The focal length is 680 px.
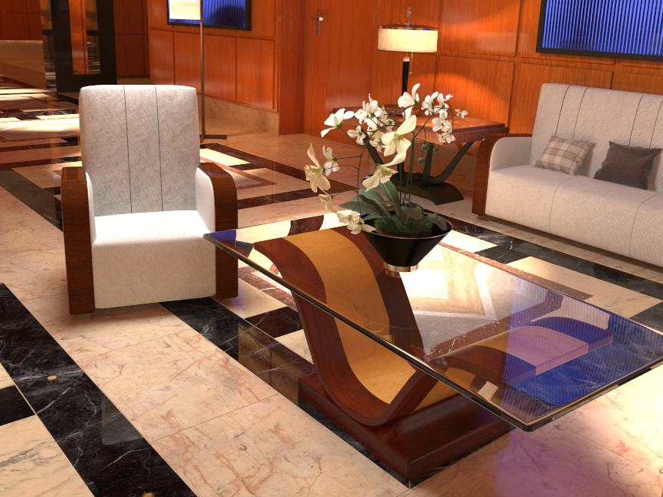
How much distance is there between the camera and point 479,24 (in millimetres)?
5256

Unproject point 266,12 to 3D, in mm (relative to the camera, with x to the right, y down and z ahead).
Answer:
(-720, -2602, 7406)

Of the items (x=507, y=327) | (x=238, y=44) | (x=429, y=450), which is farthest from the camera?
(x=238, y=44)

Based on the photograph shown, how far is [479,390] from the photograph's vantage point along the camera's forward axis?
63.7 inches

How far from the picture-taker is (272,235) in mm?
2668

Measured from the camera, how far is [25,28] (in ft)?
67.8

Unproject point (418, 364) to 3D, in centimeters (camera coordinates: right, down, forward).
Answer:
(22, 29, 174)

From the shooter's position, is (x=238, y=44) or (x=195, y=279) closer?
(x=195, y=279)

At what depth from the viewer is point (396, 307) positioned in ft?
6.75

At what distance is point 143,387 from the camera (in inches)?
99.2

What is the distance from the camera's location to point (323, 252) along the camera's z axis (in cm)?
250

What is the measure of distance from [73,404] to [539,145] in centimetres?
349

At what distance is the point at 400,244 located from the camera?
2214 mm

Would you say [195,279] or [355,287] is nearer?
[355,287]

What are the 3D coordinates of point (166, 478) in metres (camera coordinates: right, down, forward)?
(-0.48, 0.67, 2.05)

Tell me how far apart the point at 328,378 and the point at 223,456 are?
17.0 inches

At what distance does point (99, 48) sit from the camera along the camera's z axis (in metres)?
10.9

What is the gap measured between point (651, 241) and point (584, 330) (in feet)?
6.90

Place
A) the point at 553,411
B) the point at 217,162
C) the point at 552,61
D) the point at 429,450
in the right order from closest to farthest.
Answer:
1. the point at 553,411
2. the point at 429,450
3. the point at 552,61
4. the point at 217,162

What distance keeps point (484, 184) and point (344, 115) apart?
104 inches

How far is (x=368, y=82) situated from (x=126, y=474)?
17.9 feet

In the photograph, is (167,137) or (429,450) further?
(167,137)

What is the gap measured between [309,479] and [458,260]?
92cm
